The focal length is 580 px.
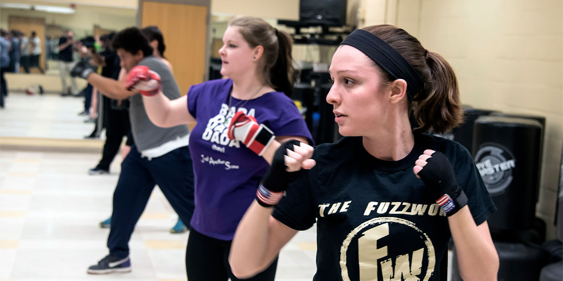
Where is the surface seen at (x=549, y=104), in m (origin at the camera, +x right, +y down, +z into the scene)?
(1.85, -0.25, 3.98)

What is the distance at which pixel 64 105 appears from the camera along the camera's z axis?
368 inches

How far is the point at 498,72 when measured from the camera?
464 cm

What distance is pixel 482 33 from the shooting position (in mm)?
4902

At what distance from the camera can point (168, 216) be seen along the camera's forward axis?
5160 mm

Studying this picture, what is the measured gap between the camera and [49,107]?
29.8ft

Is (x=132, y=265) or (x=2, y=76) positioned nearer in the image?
(x=132, y=265)

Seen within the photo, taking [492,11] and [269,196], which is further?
[492,11]

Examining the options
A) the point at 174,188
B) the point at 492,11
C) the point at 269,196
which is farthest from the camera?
the point at 492,11

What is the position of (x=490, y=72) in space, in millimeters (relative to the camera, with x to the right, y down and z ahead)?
(1727, -560, 4758)

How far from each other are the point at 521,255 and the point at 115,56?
4.31m

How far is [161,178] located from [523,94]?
2722 millimetres

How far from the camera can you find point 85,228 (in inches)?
181

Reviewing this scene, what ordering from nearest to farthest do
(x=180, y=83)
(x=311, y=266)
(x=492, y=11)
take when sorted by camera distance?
(x=311, y=266)
(x=492, y=11)
(x=180, y=83)

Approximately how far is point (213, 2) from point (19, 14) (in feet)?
8.91

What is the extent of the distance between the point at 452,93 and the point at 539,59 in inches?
126

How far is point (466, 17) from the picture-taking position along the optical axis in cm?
517

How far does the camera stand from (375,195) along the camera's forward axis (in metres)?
1.20

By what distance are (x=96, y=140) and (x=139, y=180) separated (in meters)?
5.11

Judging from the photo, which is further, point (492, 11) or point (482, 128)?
point (492, 11)

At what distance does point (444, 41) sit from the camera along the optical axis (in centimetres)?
555

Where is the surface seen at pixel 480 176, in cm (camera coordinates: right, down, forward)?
(44, 8, 127)

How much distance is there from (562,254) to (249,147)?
229cm
